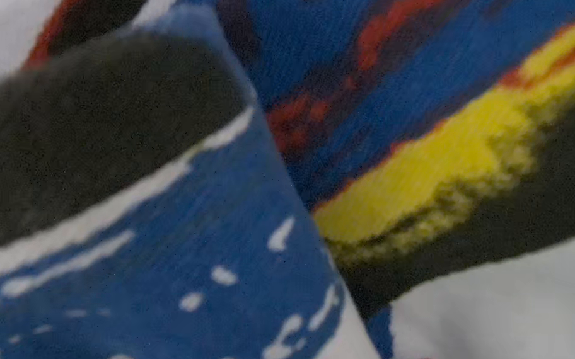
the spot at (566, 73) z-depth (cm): 6
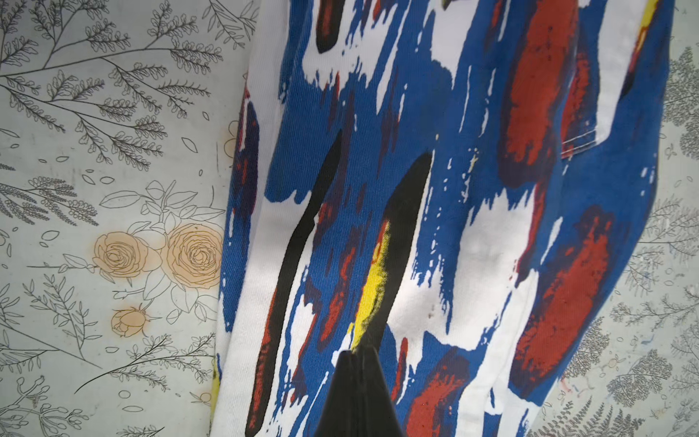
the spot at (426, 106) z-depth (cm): 14
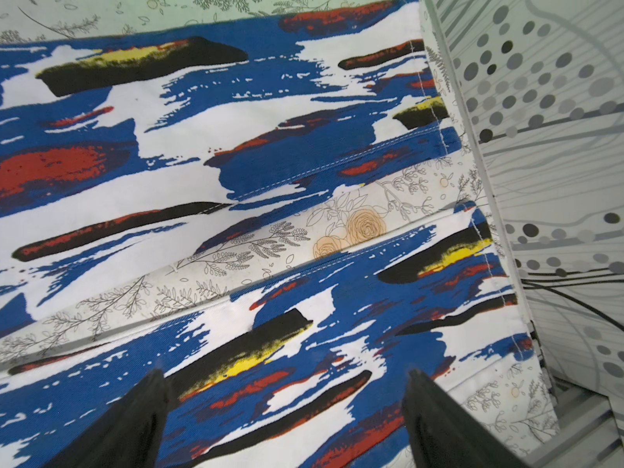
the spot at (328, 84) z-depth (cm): 24
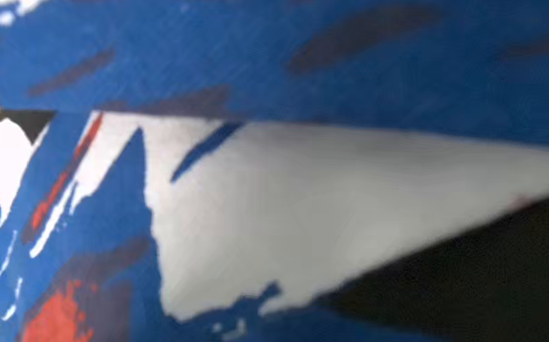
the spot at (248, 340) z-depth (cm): 9
